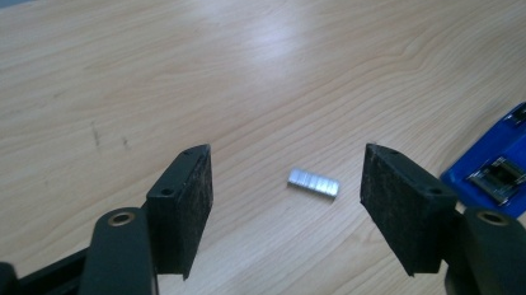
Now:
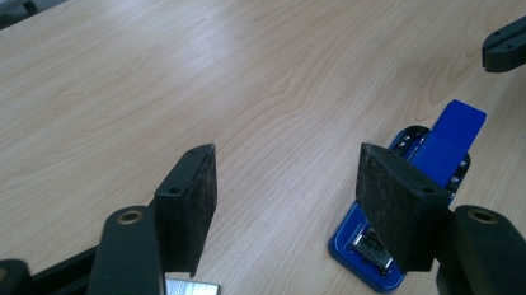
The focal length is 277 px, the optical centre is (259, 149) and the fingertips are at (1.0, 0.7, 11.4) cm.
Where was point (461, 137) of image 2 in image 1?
out of view
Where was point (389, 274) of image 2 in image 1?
[507, 206]
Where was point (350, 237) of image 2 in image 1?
[467, 171]
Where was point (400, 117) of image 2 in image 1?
[520, 93]
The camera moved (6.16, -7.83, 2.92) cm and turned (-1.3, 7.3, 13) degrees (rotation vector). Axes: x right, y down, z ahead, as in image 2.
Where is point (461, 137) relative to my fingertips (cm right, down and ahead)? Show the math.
Same point in image 1: out of view, so can't triangulate
Estimated depth ≈ 17.4 cm
Right of the camera ≈ 12.9 cm
Down from the camera ≈ -0.7 cm
Offset = (right, down, depth) - fingertips = (12.9, -0.7, 17.4) - (1.0, 0.7, 11.4) = (11.9, -1.4, 6.0) cm
Between the fingers? no
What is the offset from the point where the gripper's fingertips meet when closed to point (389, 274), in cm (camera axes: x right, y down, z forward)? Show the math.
Same point in image 1: (507, 206)
Lens distortion: small
With the camera's turn undone = (507, 206) rotated by (1.3, -7.3, -13) degrees = (454, 147)
Parallax in y = 147 - 274 = -127 px
Pixels from centre = 147 - 149 = -2 px
Depth = (focal length · move down - pixels from centre · move ahead) / parallax = (277 · (-7.83) - (-2) · 2.92) / (-127) = (-2168.91 - (-5.84)) / (-127) = -2163.07 / (-127) = 17.0 cm
Right of the camera ≈ 8.1 cm
Down from the camera ≈ 7.8 cm
Offset = (right, down, depth) - fingertips = (8.1, 7.8, 17.0) - (1.0, 0.7, 11.4) = (7.1, 7.1, 5.6) cm
Between the fingers? no
